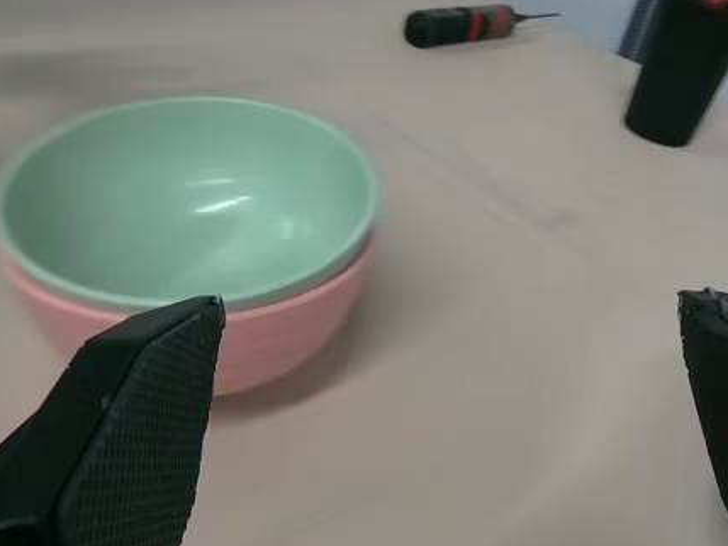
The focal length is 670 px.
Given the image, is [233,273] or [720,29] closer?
[233,273]

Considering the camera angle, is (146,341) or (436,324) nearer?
(146,341)

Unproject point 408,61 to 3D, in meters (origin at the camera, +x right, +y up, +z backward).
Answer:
(0.039, 0.185, -0.576)

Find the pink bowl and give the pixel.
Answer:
[231,338]

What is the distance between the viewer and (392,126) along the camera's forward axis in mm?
473

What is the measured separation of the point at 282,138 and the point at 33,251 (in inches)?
4.36

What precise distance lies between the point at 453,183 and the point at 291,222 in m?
0.152

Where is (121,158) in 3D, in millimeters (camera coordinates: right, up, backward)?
(-99, 47, -277)

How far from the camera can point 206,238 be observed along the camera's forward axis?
30.1cm

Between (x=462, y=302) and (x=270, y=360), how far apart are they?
0.439 ft

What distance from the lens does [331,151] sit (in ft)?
0.928

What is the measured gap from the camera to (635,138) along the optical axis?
1.756ft

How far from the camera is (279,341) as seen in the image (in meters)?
0.218

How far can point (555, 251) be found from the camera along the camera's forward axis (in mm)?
383

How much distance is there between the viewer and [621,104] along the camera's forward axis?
58.9cm

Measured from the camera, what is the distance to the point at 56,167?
0.255m

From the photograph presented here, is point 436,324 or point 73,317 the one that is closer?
point 73,317
